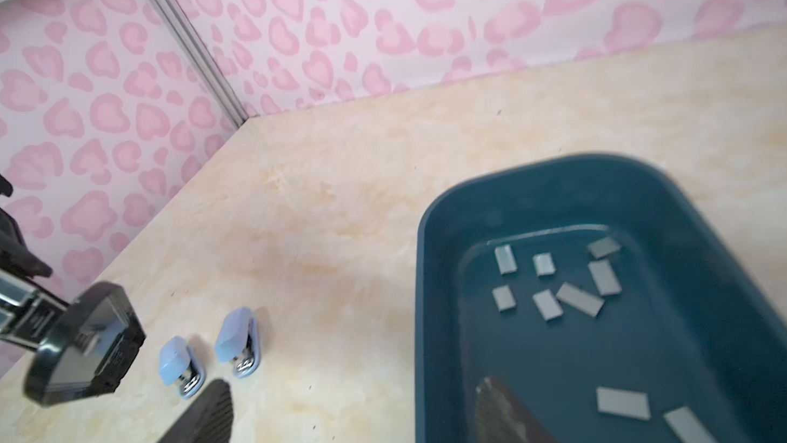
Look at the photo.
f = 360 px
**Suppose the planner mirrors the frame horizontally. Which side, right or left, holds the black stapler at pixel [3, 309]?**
right

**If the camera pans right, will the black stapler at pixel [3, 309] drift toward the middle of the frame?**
no

